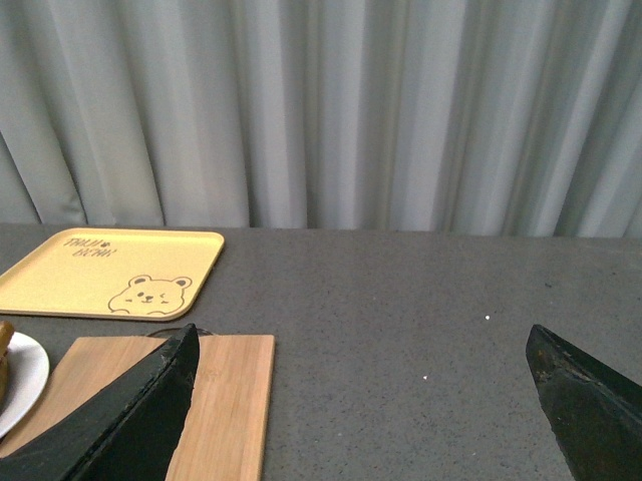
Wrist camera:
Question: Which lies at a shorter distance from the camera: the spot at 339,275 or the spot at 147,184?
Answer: The spot at 339,275.

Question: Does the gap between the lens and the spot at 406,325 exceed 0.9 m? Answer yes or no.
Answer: No.

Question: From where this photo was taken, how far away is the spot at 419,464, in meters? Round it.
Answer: 0.36 m.

